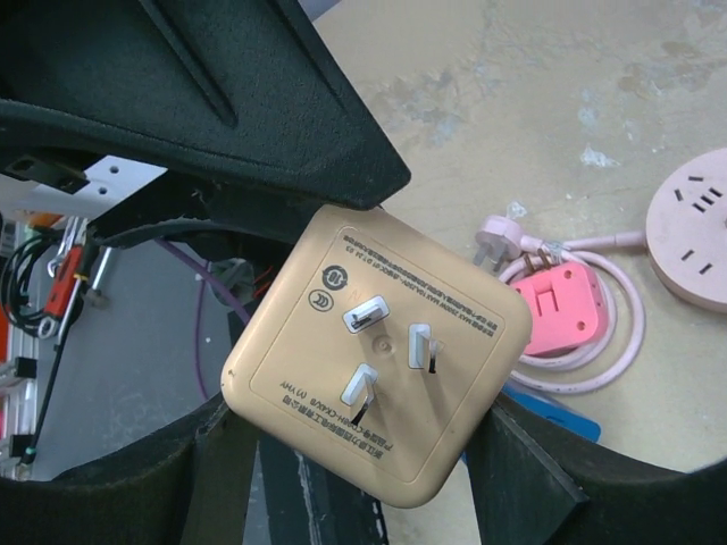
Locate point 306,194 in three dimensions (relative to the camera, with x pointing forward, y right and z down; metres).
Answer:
(0.099, -0.011, -0.016)

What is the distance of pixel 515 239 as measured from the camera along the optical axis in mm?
360

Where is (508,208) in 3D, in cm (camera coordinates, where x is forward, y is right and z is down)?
(39.9, 11.7, -5.2)

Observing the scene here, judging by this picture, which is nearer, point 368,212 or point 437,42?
point 368,212

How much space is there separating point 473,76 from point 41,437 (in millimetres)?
699

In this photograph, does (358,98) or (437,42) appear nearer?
(358,98)

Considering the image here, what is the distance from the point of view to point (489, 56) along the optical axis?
0.443 metres

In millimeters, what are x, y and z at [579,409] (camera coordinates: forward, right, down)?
(336, 149, 94)

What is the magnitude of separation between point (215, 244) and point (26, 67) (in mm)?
316

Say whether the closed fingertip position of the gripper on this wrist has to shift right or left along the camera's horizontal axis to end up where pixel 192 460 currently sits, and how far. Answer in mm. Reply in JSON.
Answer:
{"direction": "left", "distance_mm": 24}

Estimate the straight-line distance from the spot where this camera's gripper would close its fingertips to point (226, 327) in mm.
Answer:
404

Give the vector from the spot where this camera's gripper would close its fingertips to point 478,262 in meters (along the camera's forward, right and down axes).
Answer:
(0.246, 0.092, -0.036)

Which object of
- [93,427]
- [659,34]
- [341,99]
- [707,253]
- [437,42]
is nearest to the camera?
[341,99]

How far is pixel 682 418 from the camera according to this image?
11.95 inches

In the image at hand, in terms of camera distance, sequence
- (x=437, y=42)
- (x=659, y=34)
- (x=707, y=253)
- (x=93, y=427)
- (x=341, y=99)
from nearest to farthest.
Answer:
1. (x=341, y=99)
2. (x=707, y=253)
3. (x=659, y=34)
4. (x=437, y=42)
5. (x=93, y=427)

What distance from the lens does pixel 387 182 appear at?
97mm

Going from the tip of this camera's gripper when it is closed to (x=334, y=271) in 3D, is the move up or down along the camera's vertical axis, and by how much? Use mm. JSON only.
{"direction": "up", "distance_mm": 28}

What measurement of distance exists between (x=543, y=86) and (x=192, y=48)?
0.377 m

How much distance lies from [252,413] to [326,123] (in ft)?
0.191

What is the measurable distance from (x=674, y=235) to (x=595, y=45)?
0.181 metres

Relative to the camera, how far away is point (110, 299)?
2.129 ft

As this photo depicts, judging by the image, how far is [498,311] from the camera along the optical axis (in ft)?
0.354

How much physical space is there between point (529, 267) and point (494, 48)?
21.2 cm

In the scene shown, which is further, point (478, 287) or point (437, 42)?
point (437, 42)

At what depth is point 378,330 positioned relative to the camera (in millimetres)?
108

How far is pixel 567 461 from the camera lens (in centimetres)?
6.6

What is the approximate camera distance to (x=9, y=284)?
28.69 inches
